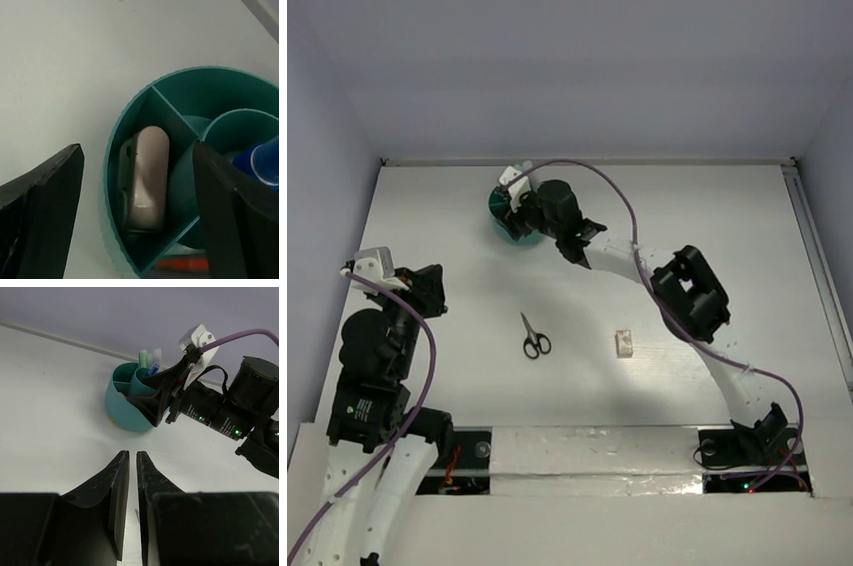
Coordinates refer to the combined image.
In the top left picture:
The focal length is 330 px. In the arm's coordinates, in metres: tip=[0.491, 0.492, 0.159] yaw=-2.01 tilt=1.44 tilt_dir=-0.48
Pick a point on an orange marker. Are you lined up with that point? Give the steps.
Orange marker: at (183, 265)
Going straight down, the gripper lands at: (124, 176)
Offset right in the picture ≈ 0.042 m
Offset up in the picture ≈ -0.040 m
Picture right, in the arm's axes = (cos(yaw), sin(yaw)) = (cos(-2.01), sin(-2.01)) = (-0.425, -0.905)
Picture up, in the arm's axes = (-sin(yaw), cos(yaw)) = (0.905, -0.425)
Move = offset right × picture right + offset up × picture up = 0.042 × (-0.425, -0.905) + (-0.040) × (0.905, -0.425) = (-0.054, -0.021) m
Goal = tip + move = (0.491, 0.492) + (-0.054, -0.021) = (0.437, 0.471) m
Length of the move = √((-0.054)² + (-0.021)²) = 0.058 m
Lined up (within 0.02 m)? 0.058 ≥ 0.02, so no
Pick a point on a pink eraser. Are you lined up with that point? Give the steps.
Pink eraser: at (147, 176)
Going straight down, the gripper lands at: (124, 176)
Offset right in the picture ≈ 0.012 m
Offset up in the picture ≈ -0.001 m
Picture right, in the arm's axes = (cos(yaw), sin(yaw)) = (cos(-2.01), sin(-2.01)) = (-0.425, -0.905)
Picture up, in the arm's axes = (-sin(yaw), cos(yaw)) = (0.905, -0.425)
Move = offset right × picture right + offset up × picture up = 0.012 × (-0.425, -0.905) + (-0.001) × (0.905, -0.425) = (-0.006, -0.010) m
Goal = tip + move = (0.491, 0.492) + (-0.006, -0.010) = (0.485, 0.482) m
Length of the move = √((-0.006)² + (-0.010)²) = 0.012 m
Lined up (within 0.02 m)? 0.012 < 0.02, so yes
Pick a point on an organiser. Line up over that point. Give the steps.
Organiser: at (214, 84)
Going straight down, the gripper lands at: (124, 176)
Offset right in the picture ≈ 0.062 m
Offset up in the picture ≈ 0.071 m
Picture right, in the arm's axes = (cos(yaw), sin(yaw)) = (cos(-2.01), sin(-2.01)) = (-0.425, -0.905)
Picture up, in the arm's axes = (-sin(yaw), cos(yaw)) = (0.905, -0.425)
Move = offset right × picture right + offset up × picture up = 0.062 × (-0.425, -0.905) + 0.071 × (0.905, -0.425) = (0.038, -0.086) m
Goal = tip + move = (0.491, 0.492) + (0.038, -0.086) = (0.529, 0.406) m
Length of the move = √(0.038² + (-0.086)²) = 0.094 m
Already lined up (within 0.02 m)? 0.094 ≥ 0.02, so no
